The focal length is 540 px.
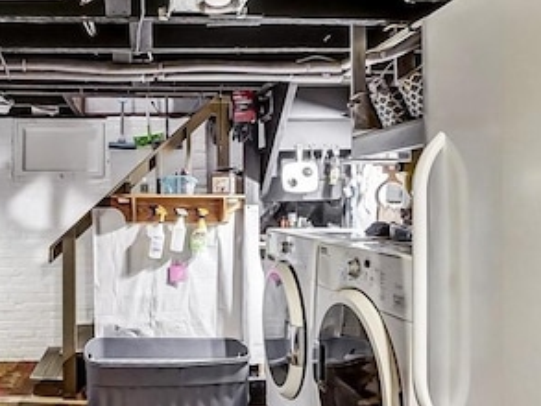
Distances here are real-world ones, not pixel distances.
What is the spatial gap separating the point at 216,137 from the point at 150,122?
0.90 meters

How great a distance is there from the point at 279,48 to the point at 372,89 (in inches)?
24.8

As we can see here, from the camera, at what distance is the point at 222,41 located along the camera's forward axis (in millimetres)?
2720

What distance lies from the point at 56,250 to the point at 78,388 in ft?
3.17

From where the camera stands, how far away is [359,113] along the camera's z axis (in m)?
2.32

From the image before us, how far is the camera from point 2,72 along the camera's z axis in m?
2.71

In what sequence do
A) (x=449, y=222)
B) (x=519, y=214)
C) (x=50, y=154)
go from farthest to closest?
(x=50, y=154) > (x=449, y=222) > (x=519, y=214)

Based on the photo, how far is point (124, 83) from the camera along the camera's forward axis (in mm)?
3350

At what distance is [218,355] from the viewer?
367 cm

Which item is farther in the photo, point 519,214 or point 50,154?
point 50,154

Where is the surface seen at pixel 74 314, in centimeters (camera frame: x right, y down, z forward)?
(-133, 76, 350)

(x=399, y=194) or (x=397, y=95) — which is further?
(x=399, y=194)

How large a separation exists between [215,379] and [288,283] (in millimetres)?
1358

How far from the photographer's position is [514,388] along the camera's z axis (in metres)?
0.98

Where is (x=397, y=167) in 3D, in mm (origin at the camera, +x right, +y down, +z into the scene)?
(682, -202, 3284)

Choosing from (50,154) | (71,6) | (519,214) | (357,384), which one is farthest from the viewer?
(50,154)

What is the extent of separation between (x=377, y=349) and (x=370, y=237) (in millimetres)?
595

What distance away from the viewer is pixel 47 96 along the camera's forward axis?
376 centimetres

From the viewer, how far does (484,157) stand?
107 cm

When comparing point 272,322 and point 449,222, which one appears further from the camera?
point 272,322

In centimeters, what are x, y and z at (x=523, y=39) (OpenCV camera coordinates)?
(39, -26, 98)

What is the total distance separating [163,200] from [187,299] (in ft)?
2.31

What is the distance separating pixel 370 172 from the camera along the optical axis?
3926 mm
